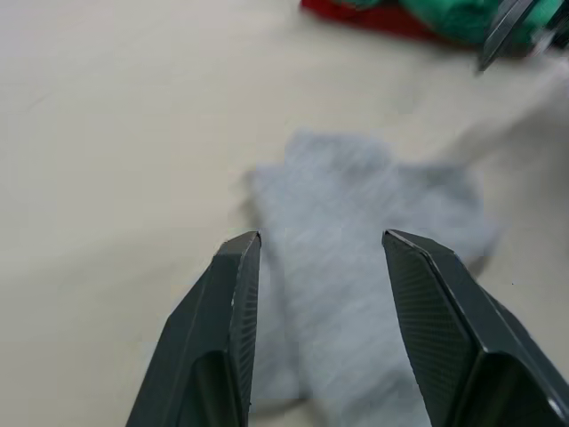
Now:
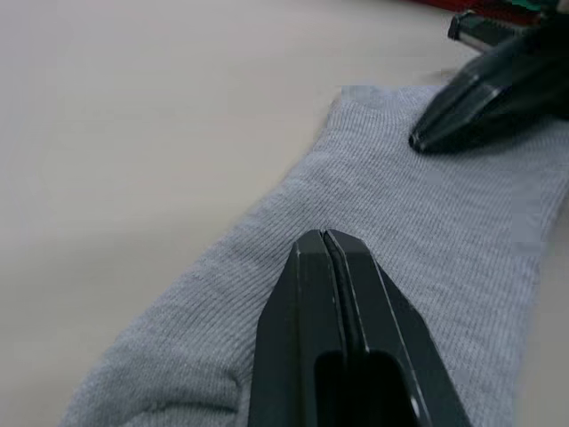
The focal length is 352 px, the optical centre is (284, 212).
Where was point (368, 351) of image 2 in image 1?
on the gripper
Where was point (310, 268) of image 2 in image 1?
on the gripper
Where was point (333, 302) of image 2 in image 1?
on the gripper
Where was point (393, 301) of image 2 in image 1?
on the gripper
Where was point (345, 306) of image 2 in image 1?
on the gripper
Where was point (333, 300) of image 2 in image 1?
on the gripper
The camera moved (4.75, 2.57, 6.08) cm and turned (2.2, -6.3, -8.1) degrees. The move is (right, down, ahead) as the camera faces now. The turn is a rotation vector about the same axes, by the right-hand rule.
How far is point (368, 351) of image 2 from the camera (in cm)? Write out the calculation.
Same point in image 1: it moves with the camera, so can't triangulate
Depth by eye ≈ 5.7 cm
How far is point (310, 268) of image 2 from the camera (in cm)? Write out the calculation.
Same point in image 1: it moves with the camera, so can't triangulate
Depth by eye ≈ 6.9 cm
